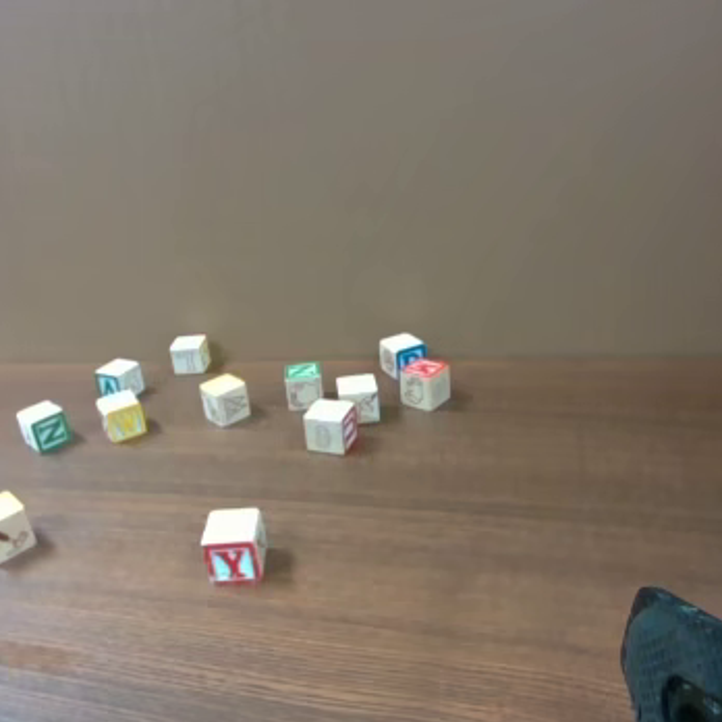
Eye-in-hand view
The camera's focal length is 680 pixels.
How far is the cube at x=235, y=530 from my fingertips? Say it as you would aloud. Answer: Twenty-nine centimetres.
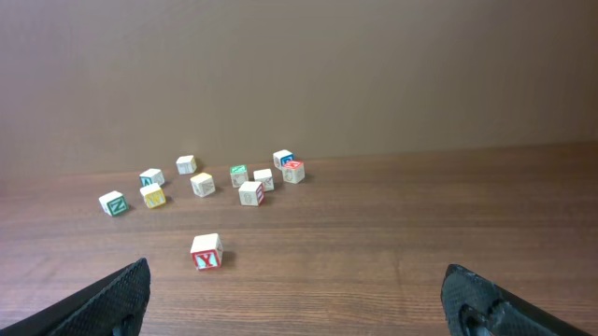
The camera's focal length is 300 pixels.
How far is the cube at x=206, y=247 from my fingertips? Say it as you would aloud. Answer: Thirty centimetres.
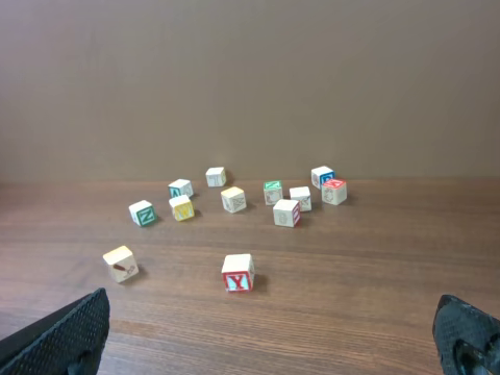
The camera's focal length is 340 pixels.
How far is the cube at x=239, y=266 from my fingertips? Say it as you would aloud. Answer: Twenty-nine centimetres.
